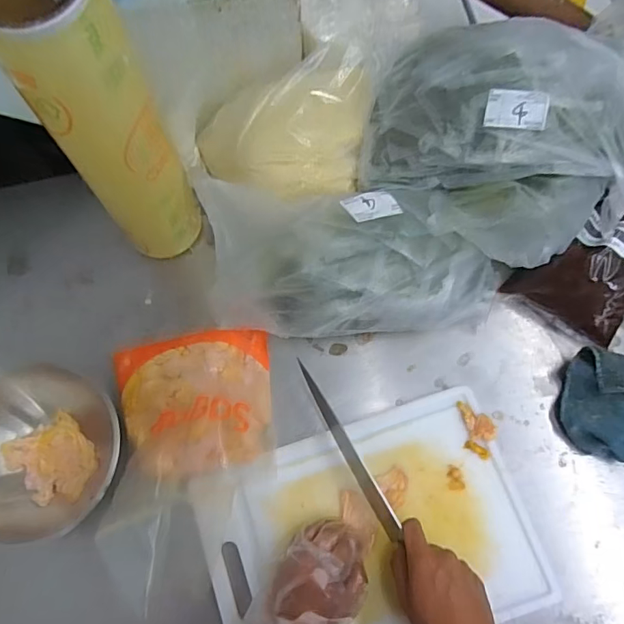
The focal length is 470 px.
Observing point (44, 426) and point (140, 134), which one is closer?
point (140, 134)

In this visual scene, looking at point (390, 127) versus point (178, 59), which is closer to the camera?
point (178, 59)

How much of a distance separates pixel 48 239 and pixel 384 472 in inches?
20.92

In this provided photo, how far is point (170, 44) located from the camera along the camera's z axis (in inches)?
19.91

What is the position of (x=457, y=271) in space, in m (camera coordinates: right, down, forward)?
(0.164, -0.039, 0.550)

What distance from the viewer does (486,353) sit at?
0.580m

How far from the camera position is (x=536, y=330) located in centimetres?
58.9

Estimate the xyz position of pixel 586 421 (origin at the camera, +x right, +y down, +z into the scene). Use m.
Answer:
(0.305, 0.128, 0.519)

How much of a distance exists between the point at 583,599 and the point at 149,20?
0.732m

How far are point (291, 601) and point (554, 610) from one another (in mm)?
284

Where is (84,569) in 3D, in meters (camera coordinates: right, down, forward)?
(-0.244, 0.278, 0.458)

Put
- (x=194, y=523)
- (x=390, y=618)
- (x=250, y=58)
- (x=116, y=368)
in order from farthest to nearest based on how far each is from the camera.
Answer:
(x=250, y=58), (x=116, y=368), (x=194, y=523), (x=390, y=618)

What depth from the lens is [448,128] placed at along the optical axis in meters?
0.556

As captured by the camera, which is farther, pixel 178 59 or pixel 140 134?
pixel 178 59

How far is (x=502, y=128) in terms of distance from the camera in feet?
1.742

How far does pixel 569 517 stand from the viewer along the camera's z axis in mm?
502

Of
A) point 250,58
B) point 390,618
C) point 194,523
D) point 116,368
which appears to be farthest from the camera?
point 250,58

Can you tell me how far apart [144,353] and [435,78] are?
1.512 ft

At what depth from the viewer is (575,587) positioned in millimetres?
470

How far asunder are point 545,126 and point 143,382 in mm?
511

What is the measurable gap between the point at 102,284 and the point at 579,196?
0.581m

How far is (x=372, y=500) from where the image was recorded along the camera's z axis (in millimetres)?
502

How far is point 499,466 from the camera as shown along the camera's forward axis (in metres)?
0.515
